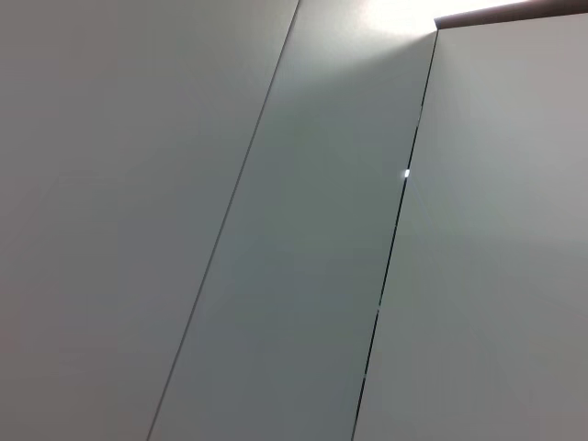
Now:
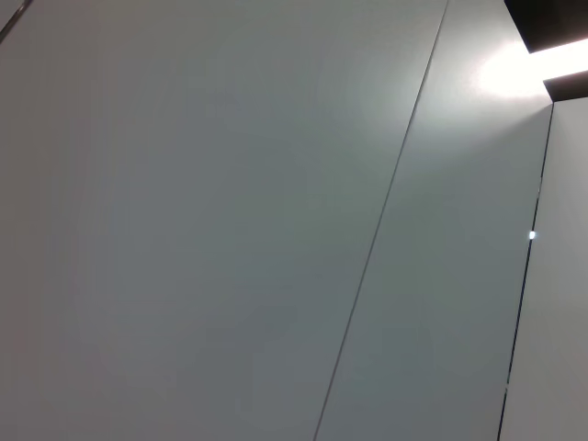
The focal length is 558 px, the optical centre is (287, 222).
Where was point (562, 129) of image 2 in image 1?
[443, 58]
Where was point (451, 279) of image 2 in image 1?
[329, 210]
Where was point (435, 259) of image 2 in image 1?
[312, 189]
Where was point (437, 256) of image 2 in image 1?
[315, 186]
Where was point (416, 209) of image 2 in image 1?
[293, 134]
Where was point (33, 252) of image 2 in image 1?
out of view
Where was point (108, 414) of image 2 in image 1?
out of view
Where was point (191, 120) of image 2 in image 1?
out of view
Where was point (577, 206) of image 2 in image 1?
[453, 136]
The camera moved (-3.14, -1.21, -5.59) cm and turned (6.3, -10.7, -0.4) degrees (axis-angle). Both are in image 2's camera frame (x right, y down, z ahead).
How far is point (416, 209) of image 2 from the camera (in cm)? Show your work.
In image 1: (293, 134)
Lens distortion: small
Without the rotation = (293, 134) rotated by (-6.3, 10.7, 0.4) degrees = (399, 196)
Parallax in x = 399 - 416 = -17 px
Pixels from centre = 399 - 287 = 112 px
Depth = (focal length * move right - pixels from centre * move ahead) / parallax = (558 * (-3.14) - 112 * (-5.59)) / (-17) = (-1752.12 - (-626.08)) / (-17) = -1126.04 / (-17) = 66.2 cm
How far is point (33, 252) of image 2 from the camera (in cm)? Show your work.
In image 1: out of view, so can't triangulate
Depth by eye ≈ 33.4 cm
